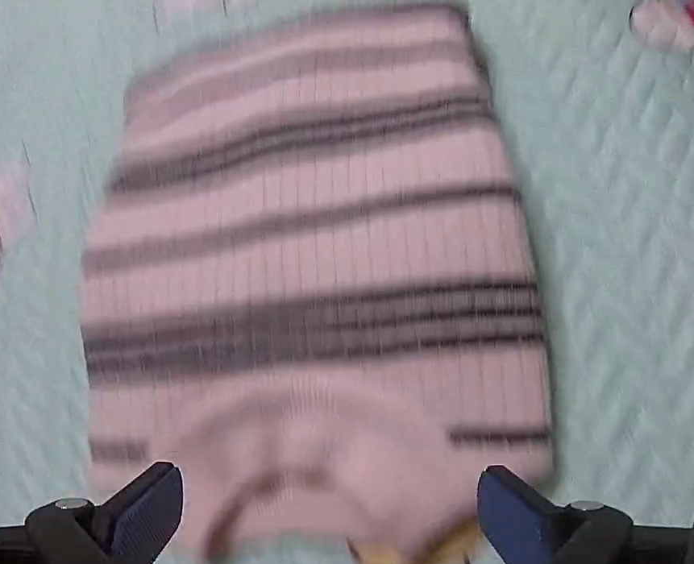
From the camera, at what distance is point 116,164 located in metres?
0.37

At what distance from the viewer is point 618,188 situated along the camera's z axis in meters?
0.30

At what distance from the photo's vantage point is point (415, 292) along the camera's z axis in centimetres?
26.6

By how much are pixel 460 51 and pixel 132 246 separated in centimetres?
21.5

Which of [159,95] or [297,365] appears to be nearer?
[297,365]

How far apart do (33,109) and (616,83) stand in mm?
441

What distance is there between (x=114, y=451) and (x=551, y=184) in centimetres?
26.9

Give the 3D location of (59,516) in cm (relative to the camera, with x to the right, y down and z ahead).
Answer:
(-4.6, 3.7, 8.2)

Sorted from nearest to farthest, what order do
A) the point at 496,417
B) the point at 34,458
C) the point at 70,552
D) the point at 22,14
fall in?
1. the point at 70,552
2. the point at 496,417
3. the point at 34,458
4. the point at 22,14

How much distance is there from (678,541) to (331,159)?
259mm

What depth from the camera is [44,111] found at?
1.432 ft

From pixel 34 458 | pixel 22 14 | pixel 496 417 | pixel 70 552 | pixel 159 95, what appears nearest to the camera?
pixel 70 552

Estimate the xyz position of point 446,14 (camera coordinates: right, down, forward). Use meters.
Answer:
(0.059, -0.162, 0.334)

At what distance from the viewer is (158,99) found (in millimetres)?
390

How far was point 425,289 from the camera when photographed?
26.5cm

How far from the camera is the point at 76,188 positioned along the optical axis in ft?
1.25

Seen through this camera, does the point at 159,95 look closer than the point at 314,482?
No

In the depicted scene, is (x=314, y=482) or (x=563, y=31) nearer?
(x=314, y=482)

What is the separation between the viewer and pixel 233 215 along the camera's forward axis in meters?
0.31

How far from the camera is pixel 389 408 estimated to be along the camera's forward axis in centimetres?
25.7

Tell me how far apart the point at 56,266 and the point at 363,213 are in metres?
0.21

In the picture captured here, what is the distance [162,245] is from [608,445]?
25.4cm

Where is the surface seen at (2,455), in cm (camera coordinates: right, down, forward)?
(-20.7, 10.1, 30.8)
